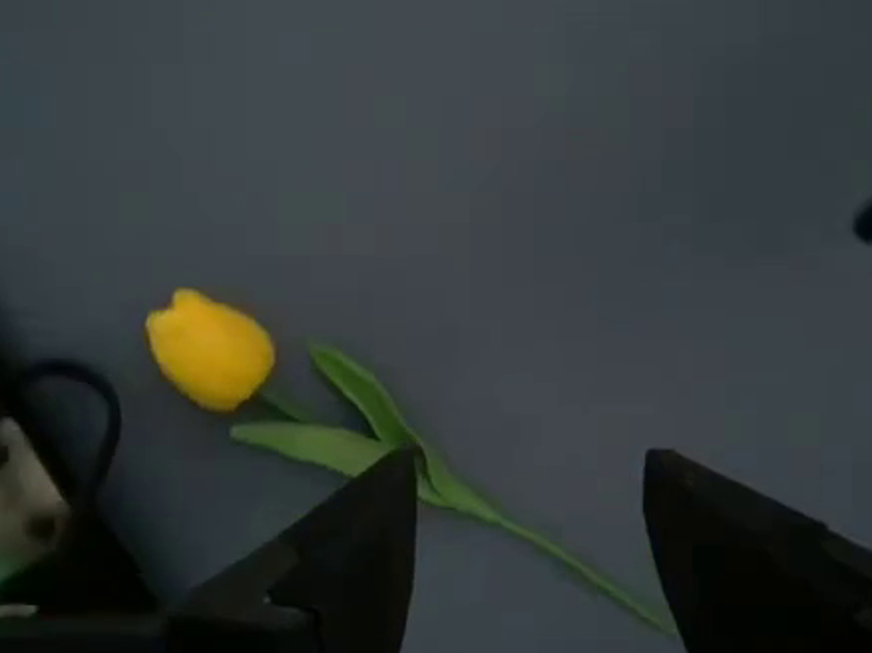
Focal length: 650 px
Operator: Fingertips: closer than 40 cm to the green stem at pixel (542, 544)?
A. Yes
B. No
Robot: A. Yes
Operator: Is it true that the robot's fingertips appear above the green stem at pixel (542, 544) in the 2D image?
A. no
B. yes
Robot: B. yes
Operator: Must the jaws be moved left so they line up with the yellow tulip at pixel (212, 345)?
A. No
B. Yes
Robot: B. Yes
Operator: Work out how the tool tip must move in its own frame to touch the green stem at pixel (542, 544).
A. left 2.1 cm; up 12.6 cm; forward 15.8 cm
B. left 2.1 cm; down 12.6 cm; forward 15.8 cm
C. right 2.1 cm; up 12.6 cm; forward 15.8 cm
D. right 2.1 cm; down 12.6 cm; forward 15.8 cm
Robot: D. right 2.1 cm; down 12.6 cm; forward 15.8 cm
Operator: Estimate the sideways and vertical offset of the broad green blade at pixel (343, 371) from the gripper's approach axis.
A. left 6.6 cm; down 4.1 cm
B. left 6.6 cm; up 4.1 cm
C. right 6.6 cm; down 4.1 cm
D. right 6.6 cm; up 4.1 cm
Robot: A. left 6.6 cm; down 4.1 cm
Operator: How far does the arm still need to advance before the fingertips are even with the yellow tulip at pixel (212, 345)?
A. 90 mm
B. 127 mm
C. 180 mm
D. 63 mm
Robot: B. 127 mm
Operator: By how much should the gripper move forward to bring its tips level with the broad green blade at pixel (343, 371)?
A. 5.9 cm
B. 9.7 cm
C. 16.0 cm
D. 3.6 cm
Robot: C. 16.0 cm
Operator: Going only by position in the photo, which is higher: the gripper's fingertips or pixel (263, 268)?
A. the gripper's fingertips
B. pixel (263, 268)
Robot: B. pixel (263, 268)
